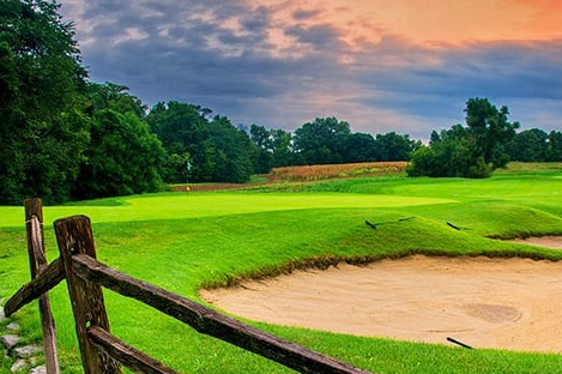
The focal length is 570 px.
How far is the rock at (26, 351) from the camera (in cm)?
660.2
